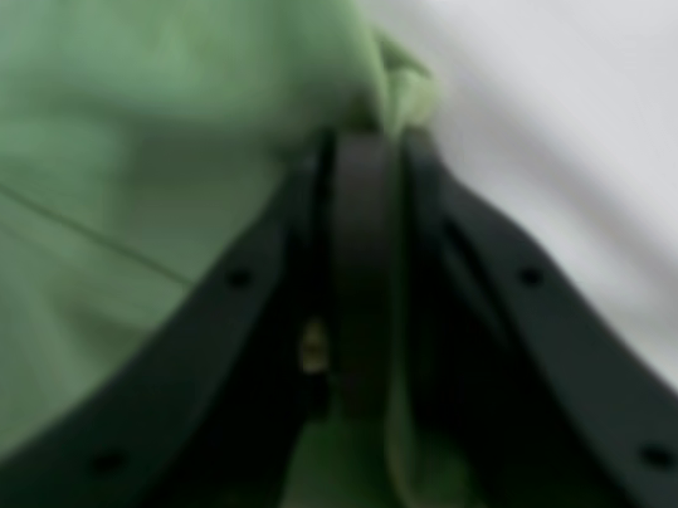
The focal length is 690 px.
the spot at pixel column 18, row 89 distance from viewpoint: 14.4 centimetres
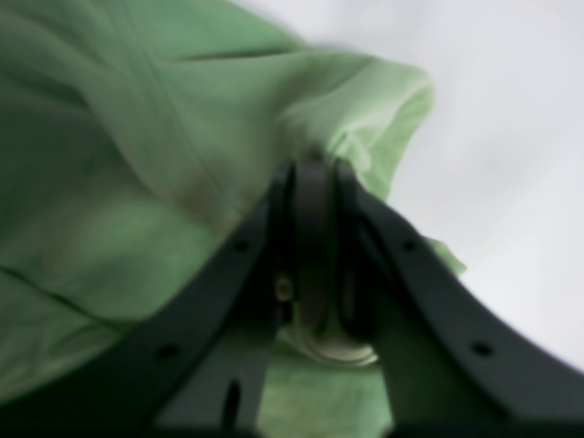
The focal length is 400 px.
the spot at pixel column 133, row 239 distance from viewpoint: 16.6 centimetres
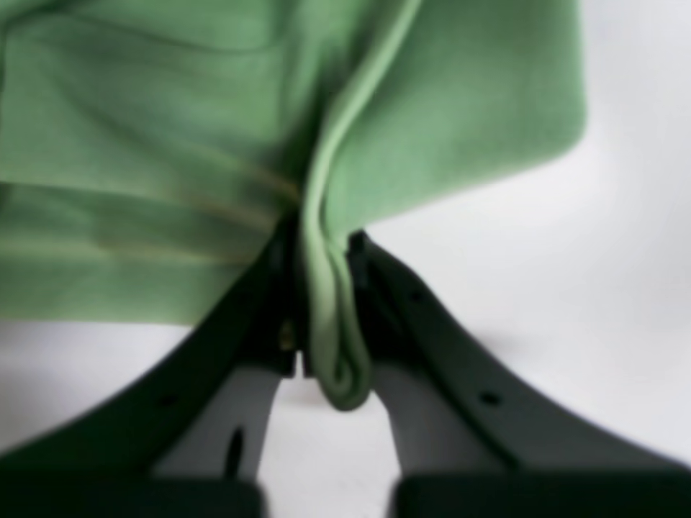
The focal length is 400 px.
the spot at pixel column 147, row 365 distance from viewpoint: 13.6 centimetres
